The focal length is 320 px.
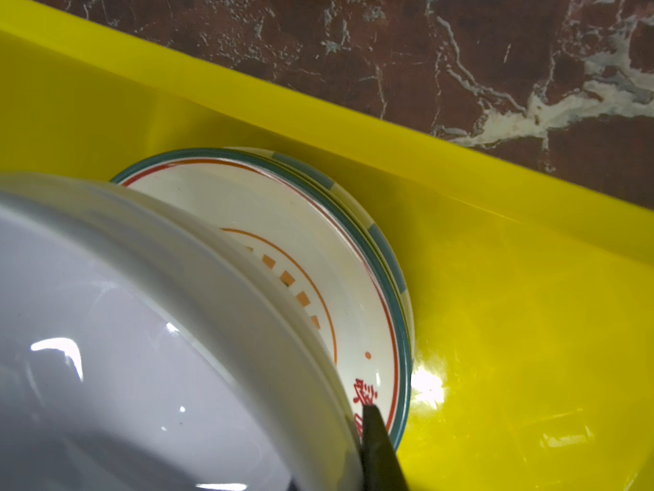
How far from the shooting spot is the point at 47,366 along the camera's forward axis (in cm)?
11.6

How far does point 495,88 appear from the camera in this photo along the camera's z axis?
0.531ft

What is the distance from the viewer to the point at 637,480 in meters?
0.173

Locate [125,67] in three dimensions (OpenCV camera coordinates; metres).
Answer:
(-0.064, -0.053, 0.106)

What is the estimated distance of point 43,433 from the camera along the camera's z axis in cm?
12.2

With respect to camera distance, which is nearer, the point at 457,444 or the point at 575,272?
the point at 575,272

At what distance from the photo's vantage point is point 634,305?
158 millimetres

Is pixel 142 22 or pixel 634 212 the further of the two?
pixel 142 22

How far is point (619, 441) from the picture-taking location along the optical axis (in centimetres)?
17.3

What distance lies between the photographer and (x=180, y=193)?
6.66 inches

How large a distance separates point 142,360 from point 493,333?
17.0 cm

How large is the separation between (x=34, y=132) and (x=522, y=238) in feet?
0.785

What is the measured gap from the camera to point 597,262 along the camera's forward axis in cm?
15.9

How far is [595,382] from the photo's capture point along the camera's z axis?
170mm

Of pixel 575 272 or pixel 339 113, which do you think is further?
pixel 575 272

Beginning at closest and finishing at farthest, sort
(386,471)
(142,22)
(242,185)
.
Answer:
(386,471) < (242,185) < (142,22)

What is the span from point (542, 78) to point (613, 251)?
0.117 metres

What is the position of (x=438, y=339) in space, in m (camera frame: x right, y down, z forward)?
(0.066, 0.051, 0.189)

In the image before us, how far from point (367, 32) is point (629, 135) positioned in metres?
0.142

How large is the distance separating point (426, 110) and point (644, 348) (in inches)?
6.43

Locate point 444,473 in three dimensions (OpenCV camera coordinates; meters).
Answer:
(0.075, 0.134, 0.204)

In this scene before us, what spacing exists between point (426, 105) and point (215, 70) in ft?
0.386

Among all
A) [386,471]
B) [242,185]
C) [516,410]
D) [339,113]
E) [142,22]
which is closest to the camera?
[386,471]
